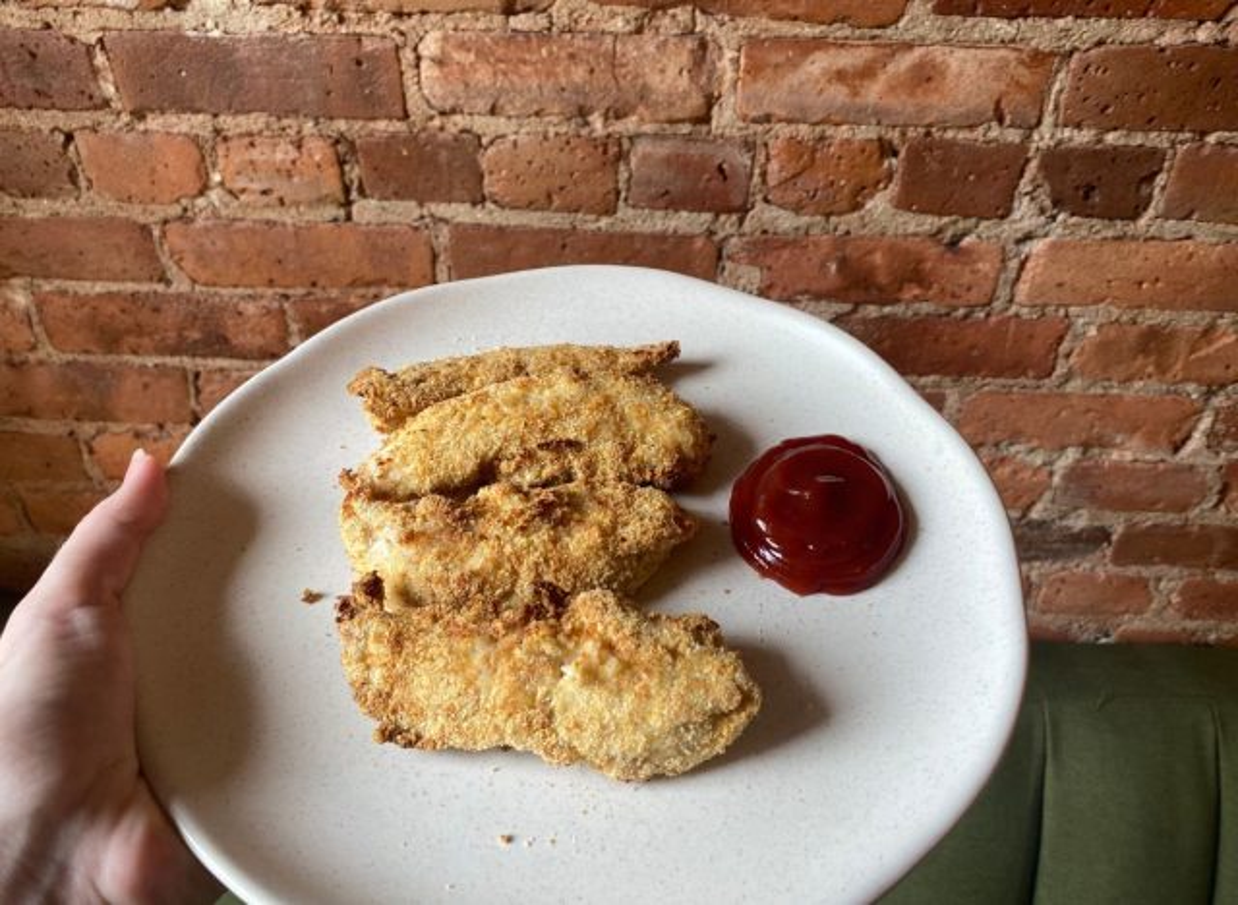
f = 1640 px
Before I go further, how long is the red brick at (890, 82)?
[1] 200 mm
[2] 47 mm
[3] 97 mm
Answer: 1
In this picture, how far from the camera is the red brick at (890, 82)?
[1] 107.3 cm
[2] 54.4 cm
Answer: 1
